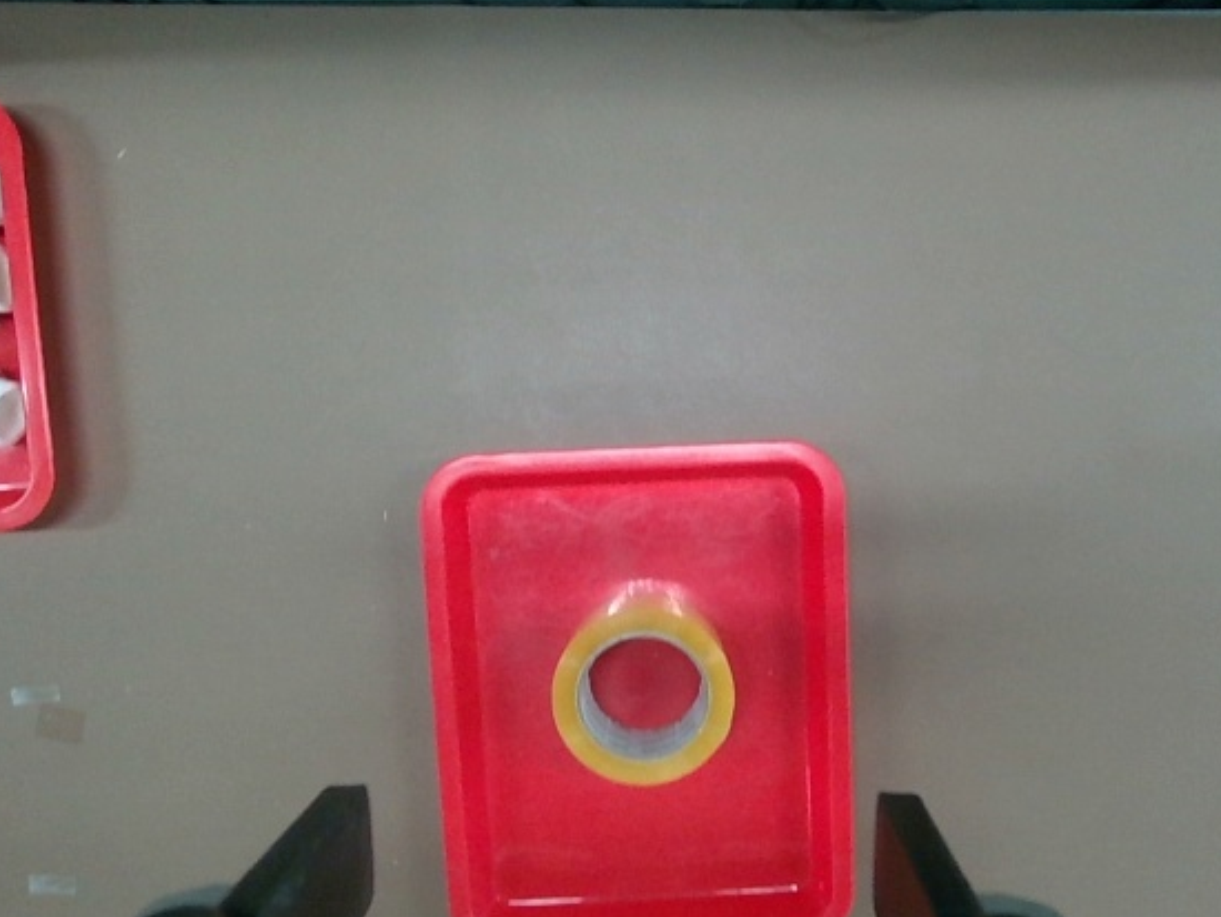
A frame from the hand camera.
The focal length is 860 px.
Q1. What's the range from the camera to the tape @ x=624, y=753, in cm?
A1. 53.3

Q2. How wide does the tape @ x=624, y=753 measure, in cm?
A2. 11.2

